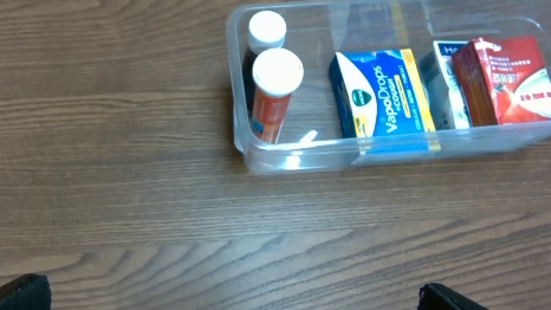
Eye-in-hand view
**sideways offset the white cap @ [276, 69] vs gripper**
30 millimetres to the right

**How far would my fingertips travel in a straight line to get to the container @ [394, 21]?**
345 millimetres

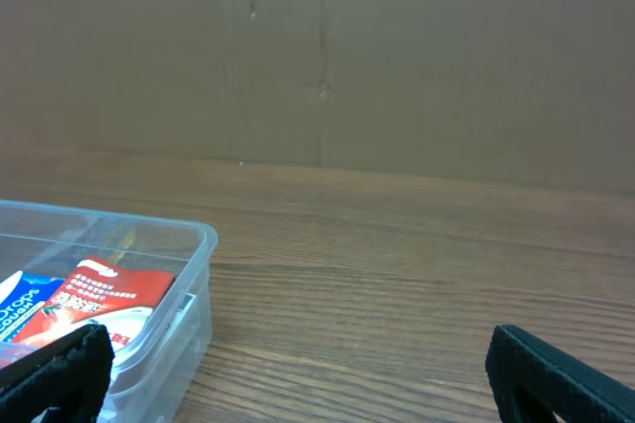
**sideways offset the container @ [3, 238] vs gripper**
262 millimetres to the left

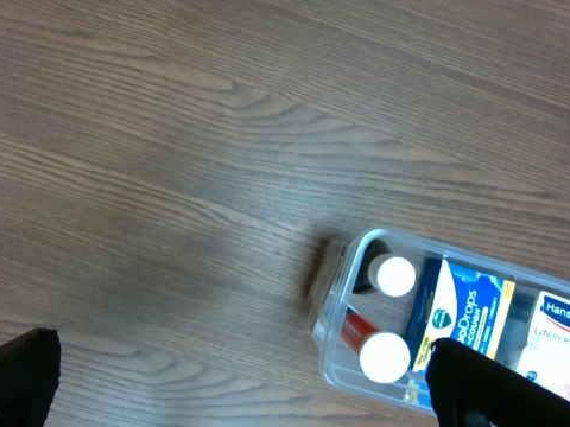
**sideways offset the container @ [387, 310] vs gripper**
152 millimetres to the right

